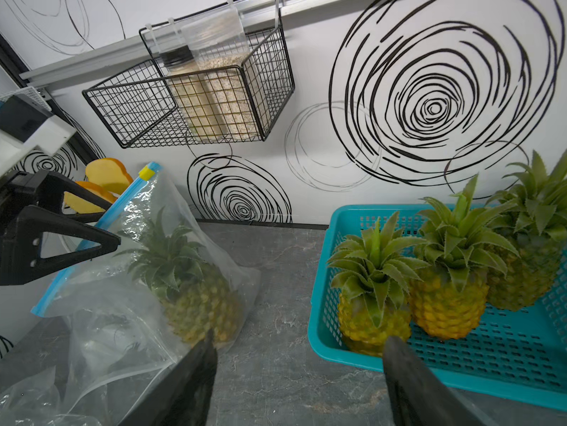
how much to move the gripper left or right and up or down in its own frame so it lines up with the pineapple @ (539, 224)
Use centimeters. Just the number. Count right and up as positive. (26.0, -3.9)
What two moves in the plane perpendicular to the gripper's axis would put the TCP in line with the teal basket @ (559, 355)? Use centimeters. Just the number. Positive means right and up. (34.0, -21.1)
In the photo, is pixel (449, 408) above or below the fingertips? below
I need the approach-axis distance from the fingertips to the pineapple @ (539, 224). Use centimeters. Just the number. 16.6
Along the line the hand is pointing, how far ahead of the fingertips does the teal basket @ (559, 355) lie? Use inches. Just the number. 5.6
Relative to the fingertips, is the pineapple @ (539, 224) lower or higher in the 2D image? higher
